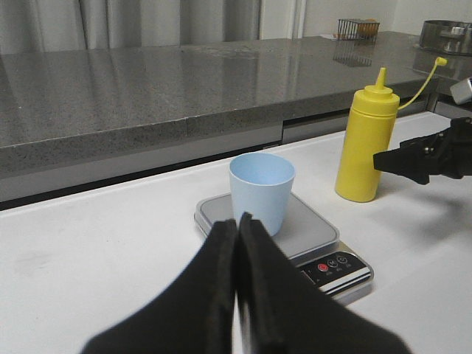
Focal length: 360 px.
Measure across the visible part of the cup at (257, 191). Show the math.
Real size ≈ 6.6 cm
Edges: (230, 184), (288, 199)
Size in the image = √((288 − 230)² + (199 − 184)²) = 60 px
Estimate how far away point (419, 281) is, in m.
0.427
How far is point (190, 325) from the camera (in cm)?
6.3
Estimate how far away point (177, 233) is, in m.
0.488
